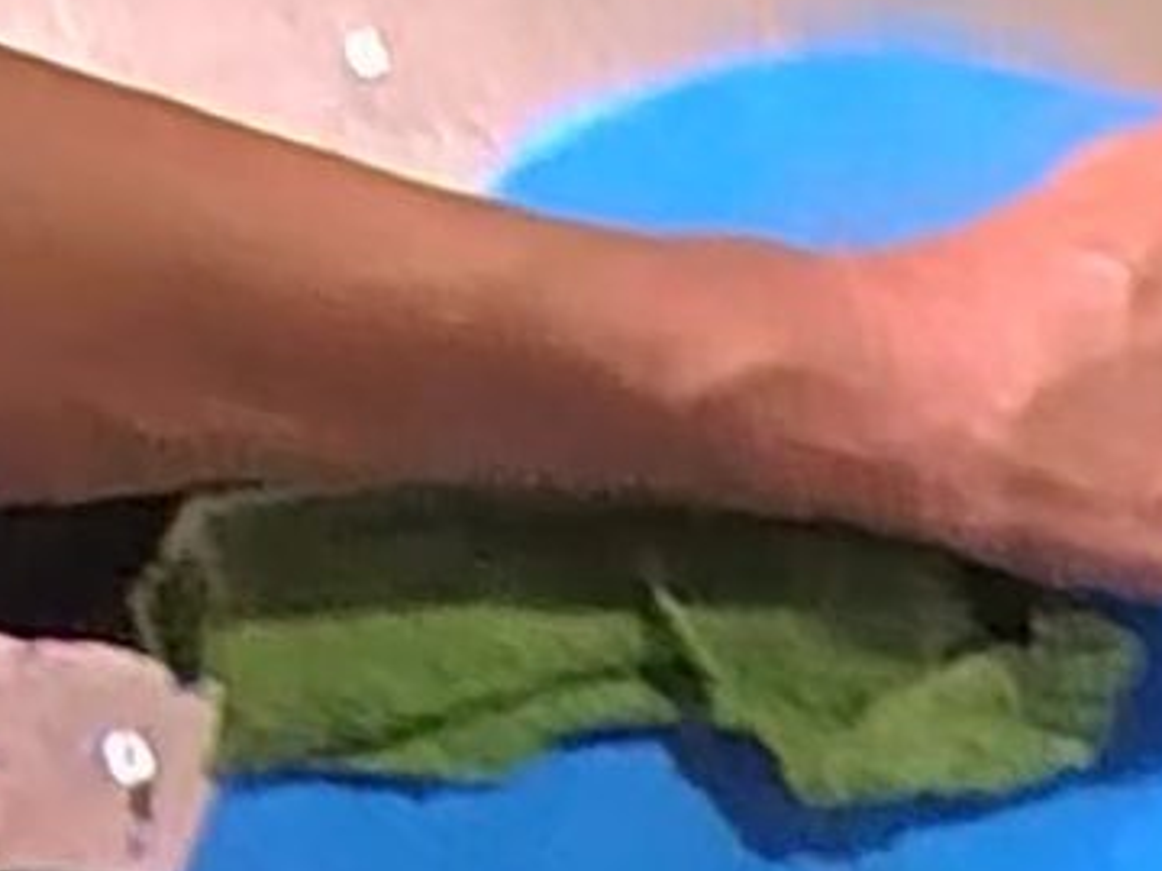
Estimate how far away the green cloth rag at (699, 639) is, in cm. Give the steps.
Edge pixels: (136, 620), (1141, 677)
Real span ≈ 17.7 cm
Span in the image = √((1141 − 136)² + (677 − 620)²) = 1007 px
Focal length ≈ 2570 px
Depth = focal length × real span / span in the image = 2570 × 17.7 / 1007 = 45.2 cm
